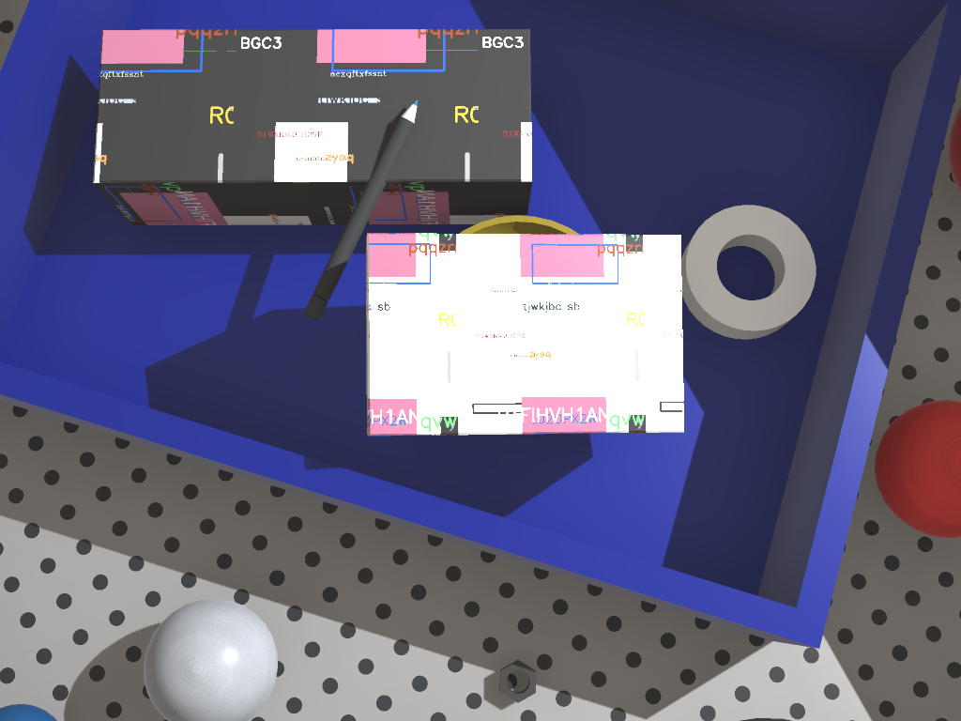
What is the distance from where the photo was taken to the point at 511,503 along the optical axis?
560 mm

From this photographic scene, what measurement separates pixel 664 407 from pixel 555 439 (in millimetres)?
98

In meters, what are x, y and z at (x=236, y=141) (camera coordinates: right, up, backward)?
(-0.107, 0.096, -0.527)

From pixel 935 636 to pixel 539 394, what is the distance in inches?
9.14

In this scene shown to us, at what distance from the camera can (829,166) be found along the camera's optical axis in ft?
1.944

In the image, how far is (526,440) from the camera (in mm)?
566

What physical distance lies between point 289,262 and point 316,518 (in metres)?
0.124

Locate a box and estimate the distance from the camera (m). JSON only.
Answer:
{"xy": [312, 125], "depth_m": 0.528}

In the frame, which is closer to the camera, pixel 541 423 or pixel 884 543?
pixel 541 423

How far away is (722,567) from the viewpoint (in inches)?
21.87

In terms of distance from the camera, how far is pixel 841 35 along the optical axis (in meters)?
0.585

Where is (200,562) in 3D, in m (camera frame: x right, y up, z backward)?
(-0.130, -0.094, -0.557)

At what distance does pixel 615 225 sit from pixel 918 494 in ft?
0.613

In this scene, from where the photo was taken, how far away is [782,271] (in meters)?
0.568

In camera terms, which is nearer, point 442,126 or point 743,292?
point 442,126

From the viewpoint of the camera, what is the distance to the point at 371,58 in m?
0.534

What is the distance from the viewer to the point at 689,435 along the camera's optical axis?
0.567 metres

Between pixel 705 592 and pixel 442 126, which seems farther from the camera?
pixel 442 126

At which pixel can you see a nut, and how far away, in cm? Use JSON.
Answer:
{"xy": [527, 690], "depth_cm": 53.9}
